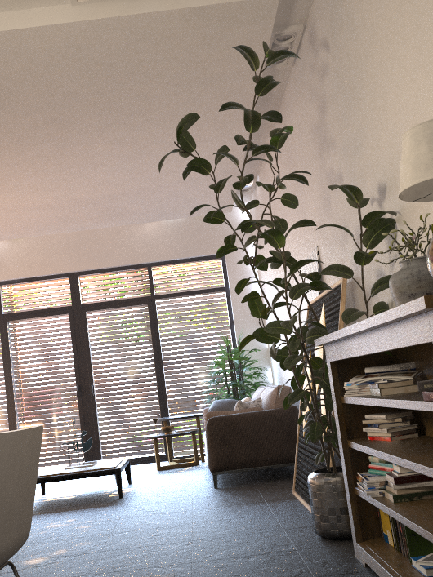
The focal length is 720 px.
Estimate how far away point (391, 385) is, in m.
3.450
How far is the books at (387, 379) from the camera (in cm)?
368.9
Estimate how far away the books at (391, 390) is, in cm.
344.9
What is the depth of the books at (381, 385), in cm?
364.1
